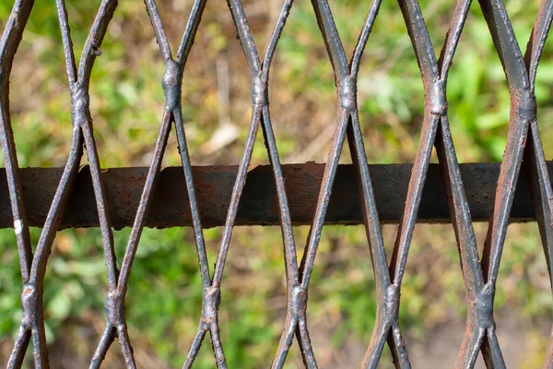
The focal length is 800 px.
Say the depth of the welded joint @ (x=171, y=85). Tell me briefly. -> Depth: 34.2cm.
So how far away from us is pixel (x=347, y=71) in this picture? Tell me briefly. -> Maybe 34.5cm.
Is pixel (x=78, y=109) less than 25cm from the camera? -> no
